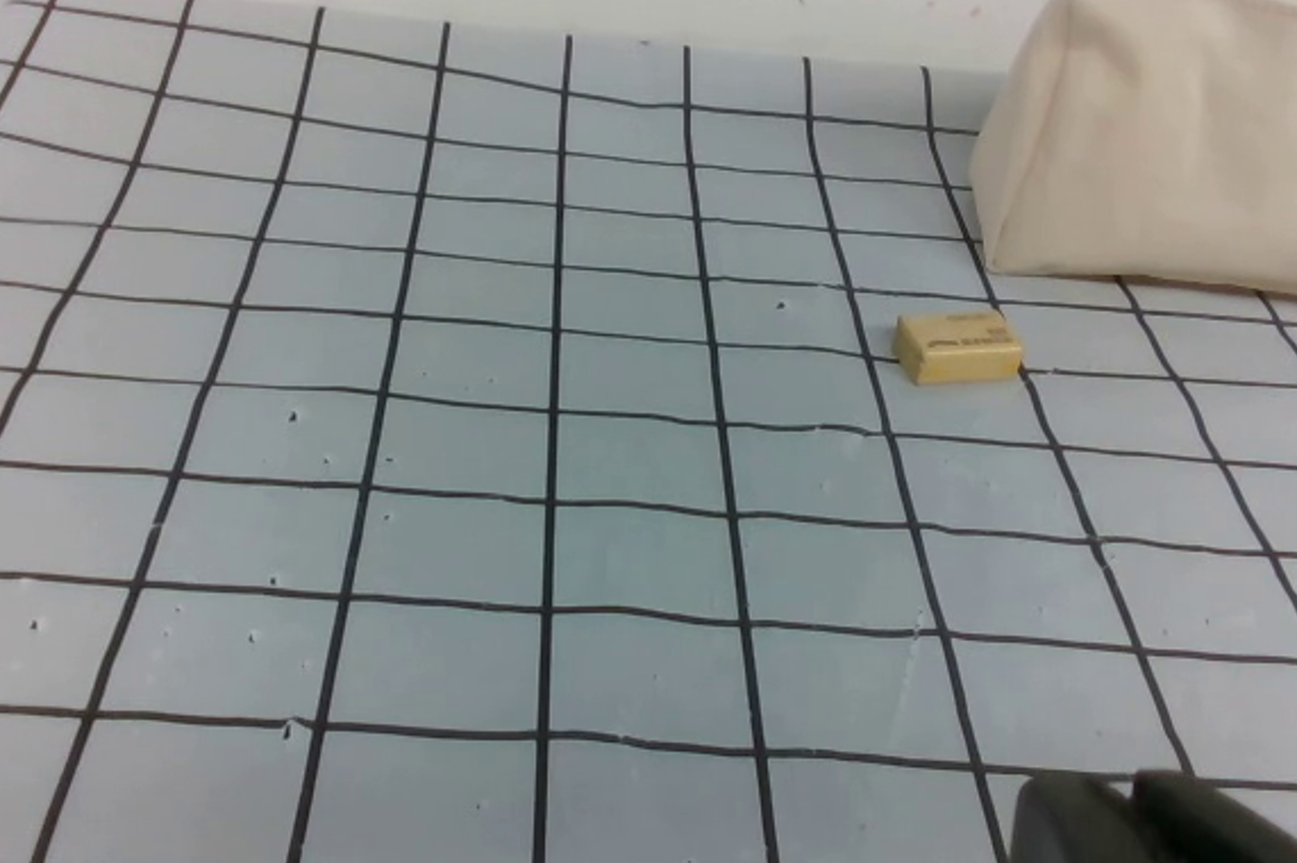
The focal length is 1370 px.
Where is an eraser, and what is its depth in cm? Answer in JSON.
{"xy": [959, 344], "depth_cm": 41.2}
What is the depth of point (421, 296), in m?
0.421
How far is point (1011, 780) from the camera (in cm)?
30.4
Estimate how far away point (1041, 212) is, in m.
0.451
